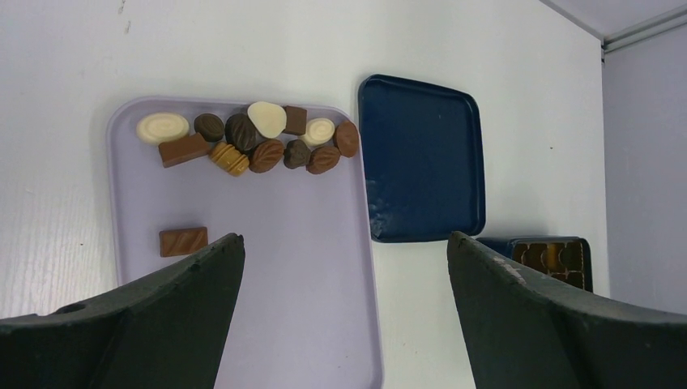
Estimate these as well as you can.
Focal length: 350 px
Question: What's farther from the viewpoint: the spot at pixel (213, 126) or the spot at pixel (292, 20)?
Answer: The spot at pixel (292, 20).

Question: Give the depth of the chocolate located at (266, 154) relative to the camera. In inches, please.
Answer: 12.0 inches.

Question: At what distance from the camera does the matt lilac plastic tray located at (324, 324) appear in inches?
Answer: 13.4 inches.

